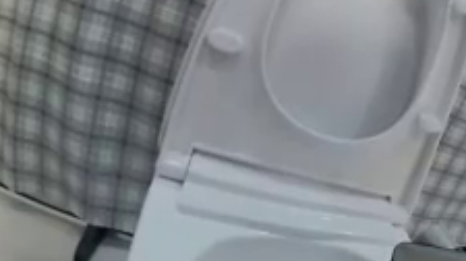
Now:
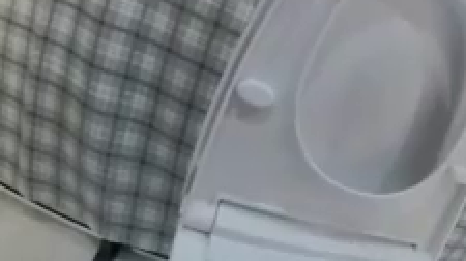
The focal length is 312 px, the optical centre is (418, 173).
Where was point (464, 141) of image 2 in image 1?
[430, 91]
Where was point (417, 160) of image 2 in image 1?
[385, 113]
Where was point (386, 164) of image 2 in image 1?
[355, 116]
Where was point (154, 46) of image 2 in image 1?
[132, 26]
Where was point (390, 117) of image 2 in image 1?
[357, 71]
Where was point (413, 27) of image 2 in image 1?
out of view
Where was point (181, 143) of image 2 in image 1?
[160, 120]
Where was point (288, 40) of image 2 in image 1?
out of view
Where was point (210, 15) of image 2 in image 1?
out of view
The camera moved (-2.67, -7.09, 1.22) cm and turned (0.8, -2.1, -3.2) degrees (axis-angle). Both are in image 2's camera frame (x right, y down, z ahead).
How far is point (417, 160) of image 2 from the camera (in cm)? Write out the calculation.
Same point in image 1: (385, 113)
Lens distortion: small
Without the rotation = (385, 113) rotated by (-0.8, 2.1, 3.2) degrees = (400, 116)
Disparity in y = 116 - 160 = -44 px
Pixels from centre = 116 - 173 = -57 px
Depth = (focal length * move down - pixels from centre * move ahead) / disparity = (312 * (-7.09) - (-57) * 1.22) / (-44) = (-2212.08 - (-69.54)) / (-44) = -2142.54 / (-44) = 48.7 cm
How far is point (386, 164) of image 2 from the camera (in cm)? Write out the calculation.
Same point in image 1: (355, 116)
Lens distortion: small
Without the rotation = (355, 116) rotated by (-0.8, 2.1, 3.2) degrees = (370, 118)
Disparity in y = 118 - 164 = -46 px
Pixels from centre = 118 - 173 = -55 px
Depth = (focal length * move down - pixels from centre * move ahead) / disparity = (312 * (-7.09) - (-55) * 1.22) / (-46) = (-2212.08 - (-67.1)) / (-46) = -2144.98 / (-46) = 46.6 cm
